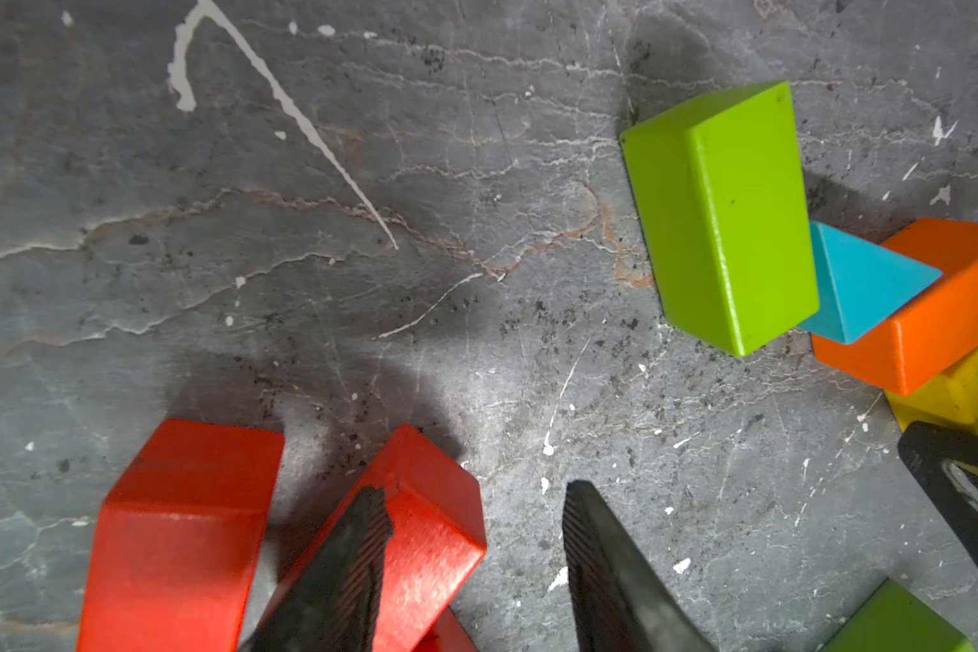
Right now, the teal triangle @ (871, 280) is 12.6cm from the gripper tips.
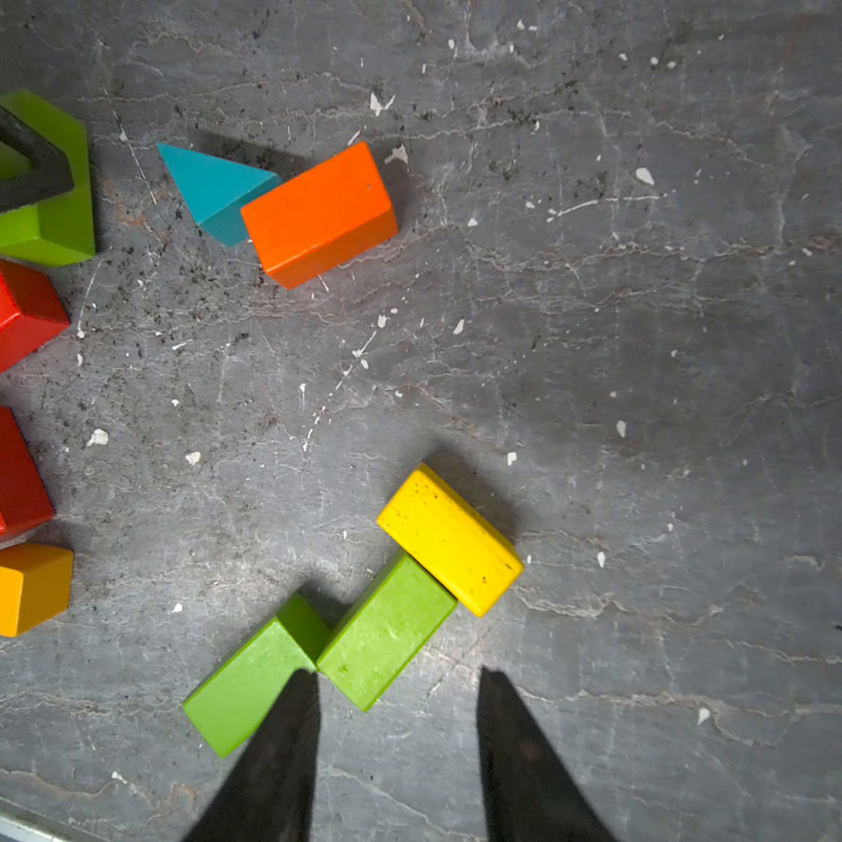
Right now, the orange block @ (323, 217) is 16.7cm from the gripper tips.
